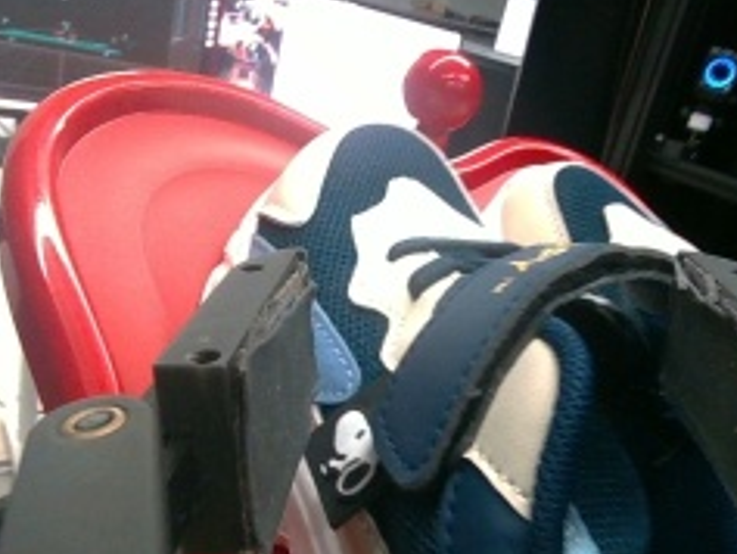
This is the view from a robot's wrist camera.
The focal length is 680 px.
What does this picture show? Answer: A close view of a pair of navy, white and cream sneakers between dark gripper jaws, with a glossy red tray-like object with a round knob behind them and a bright screen in the background.
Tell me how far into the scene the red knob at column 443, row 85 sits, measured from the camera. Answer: 26.1 cm
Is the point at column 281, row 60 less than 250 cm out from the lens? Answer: Yes
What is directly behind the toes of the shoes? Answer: A glossy red tray-like object
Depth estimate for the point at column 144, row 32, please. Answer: 151.2 cm
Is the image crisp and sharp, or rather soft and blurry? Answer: Rather soft and blurry
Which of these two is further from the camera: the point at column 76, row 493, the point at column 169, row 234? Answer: The point at column 169, row 234
